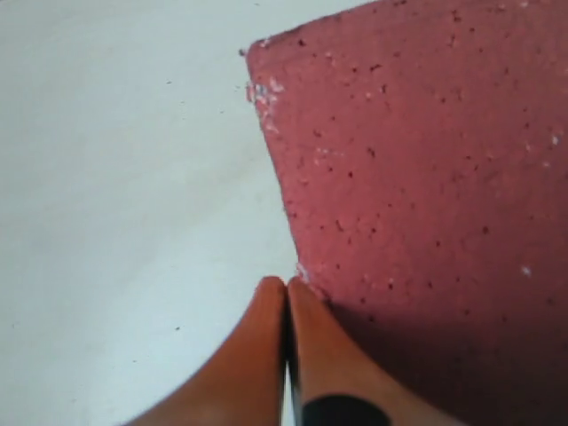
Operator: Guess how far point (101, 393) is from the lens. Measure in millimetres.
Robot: The depth is 257 millimetres.
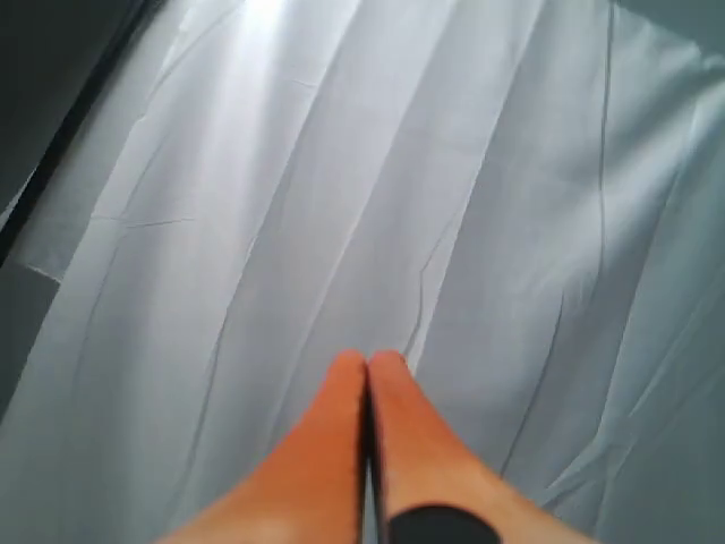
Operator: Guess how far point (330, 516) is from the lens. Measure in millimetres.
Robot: The depth is 63 millimetres.
